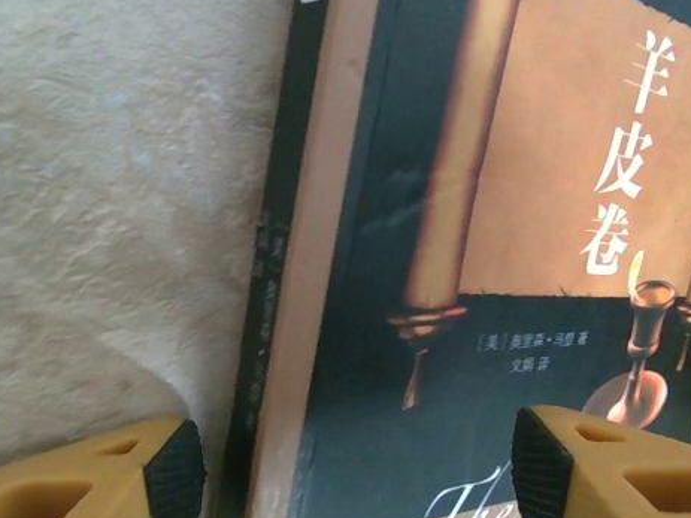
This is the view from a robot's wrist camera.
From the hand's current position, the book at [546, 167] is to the right.
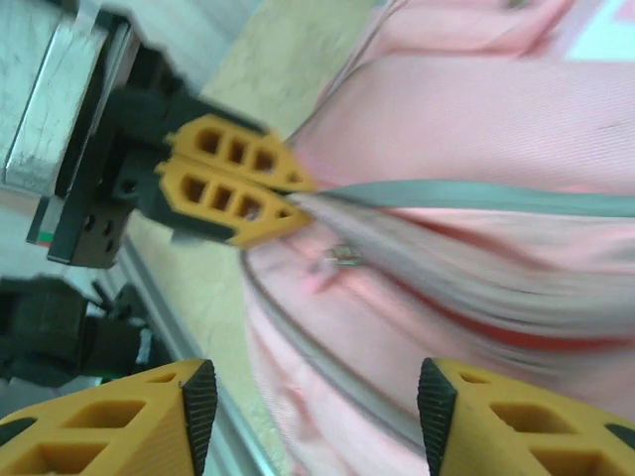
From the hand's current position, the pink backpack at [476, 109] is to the right.
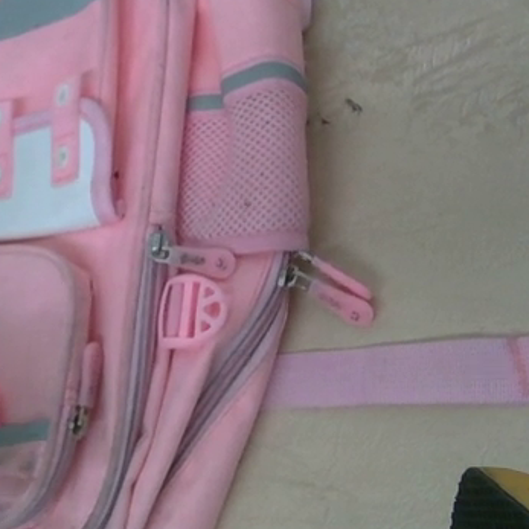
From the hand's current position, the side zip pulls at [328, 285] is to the right.
